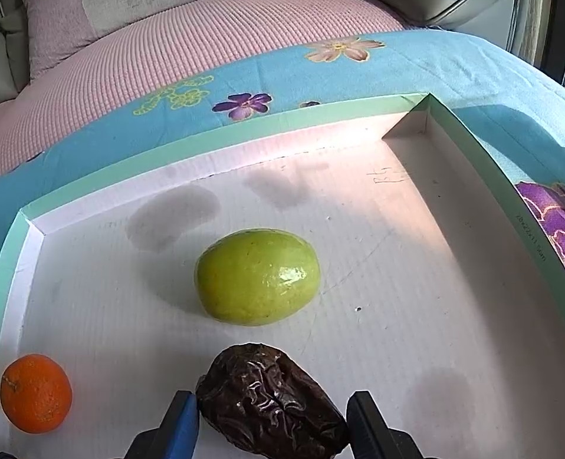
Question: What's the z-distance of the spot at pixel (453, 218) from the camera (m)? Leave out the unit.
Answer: 0.177

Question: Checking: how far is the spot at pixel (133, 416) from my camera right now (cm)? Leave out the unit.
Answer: 13.5

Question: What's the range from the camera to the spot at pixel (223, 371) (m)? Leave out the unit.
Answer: 0.113

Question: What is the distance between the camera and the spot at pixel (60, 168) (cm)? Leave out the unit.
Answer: 28.7

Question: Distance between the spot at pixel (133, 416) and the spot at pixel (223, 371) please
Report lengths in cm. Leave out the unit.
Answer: 6.2

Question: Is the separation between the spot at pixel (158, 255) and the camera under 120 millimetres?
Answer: No.

